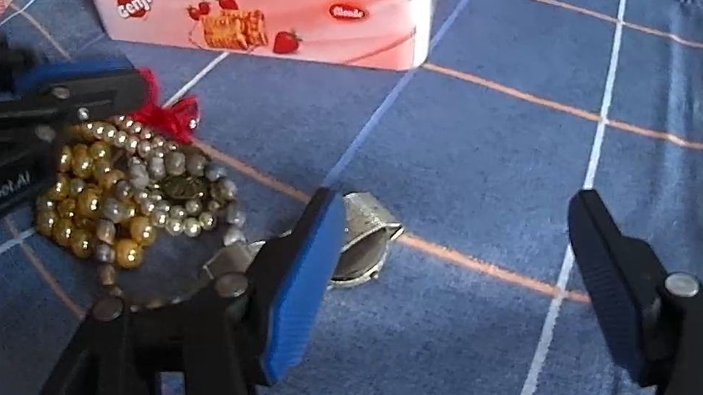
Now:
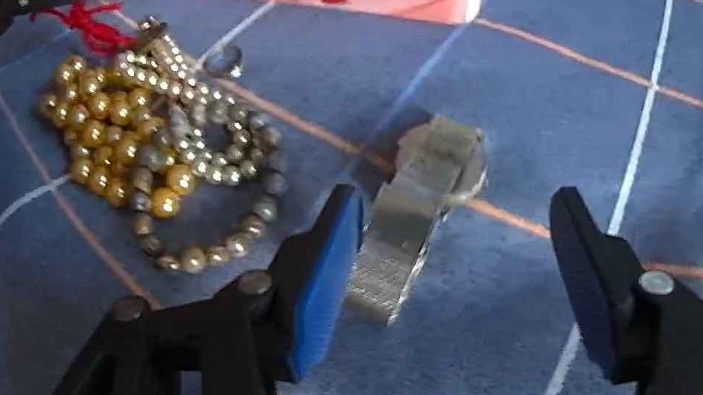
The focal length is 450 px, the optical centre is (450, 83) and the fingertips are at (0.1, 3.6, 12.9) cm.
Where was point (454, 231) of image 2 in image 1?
[409, 274]
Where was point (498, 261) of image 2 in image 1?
[453, 301]
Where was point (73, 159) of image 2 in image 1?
[38, 212]
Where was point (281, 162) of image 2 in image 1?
[237, 214]
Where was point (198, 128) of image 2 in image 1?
[157, 180]
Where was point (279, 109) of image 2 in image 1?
[234, 160]
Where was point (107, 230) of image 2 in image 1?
[74, 282]
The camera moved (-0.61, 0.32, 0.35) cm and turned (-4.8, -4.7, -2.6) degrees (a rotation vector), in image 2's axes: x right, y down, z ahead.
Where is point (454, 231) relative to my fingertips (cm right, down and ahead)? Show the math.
In image 1: (409, 274)
Lens distortion: too large to triangulate
Estimated depth ≈ 13.6 cm
Right of the camera = (x - centre x) * depth / focal length = (454 - 450) * 13.6 / 450 = 0.1 cm
Down from the camera = (y - centre y) * depth / focal length = (231 - 83) * 13.6 / 450 = 4.5 cm
Offset = (right, down, depth) - fingertips = (0.1, 4.5, 13.6) - (0.1, 3.6, 12.9) = (0.0, 0.9, 0.7) cm
Would closing now pinch that exact spot? maybe
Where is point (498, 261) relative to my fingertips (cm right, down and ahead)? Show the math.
In image 1: (453, 301)
Lens distortion: too large to triangulate
Estimated depth ≈ 13.0 cm
Right of the camera ≈ 1.5 cm
Down from the camera ≈ 5.5 cm
Offset = (right, down, depth) - fingertips = (1.5, 5.5, 13.0) - (0.1, 3.6, 12.9) = (1.4, 1.9, 0.1) cm
Would closing now pinch that exact spot? maybe
